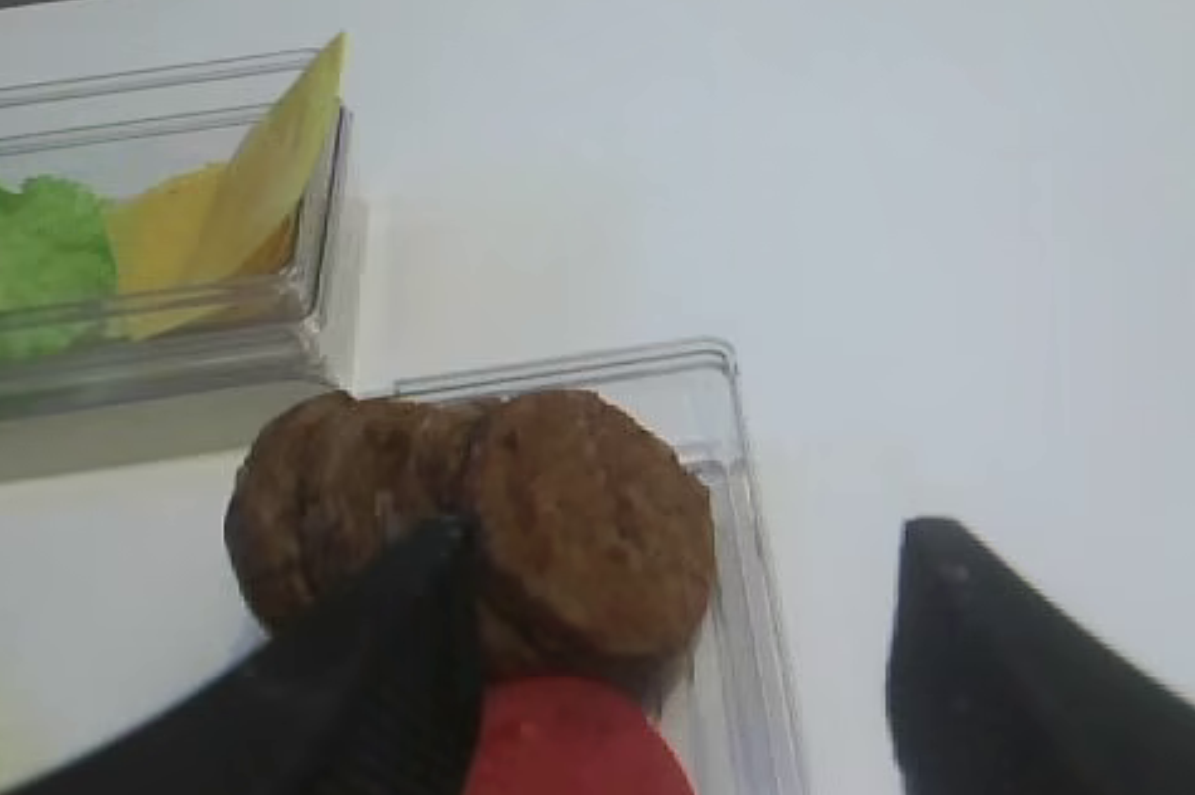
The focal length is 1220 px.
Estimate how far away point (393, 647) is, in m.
0.09
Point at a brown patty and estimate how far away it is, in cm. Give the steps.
Location: (584, 501)
Edge pixels: (561, 392), (621, 669)
Size in the image = sqrt((621 - 561)^2 + (669 - 392)^2) = 283 px
Real size ≈ 8.9 cm
Depth = focal length * real size / size in the image = 1220 * 8.9 / 283 = 38.4 cm
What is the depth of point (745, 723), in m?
0.36
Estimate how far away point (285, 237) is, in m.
0.44
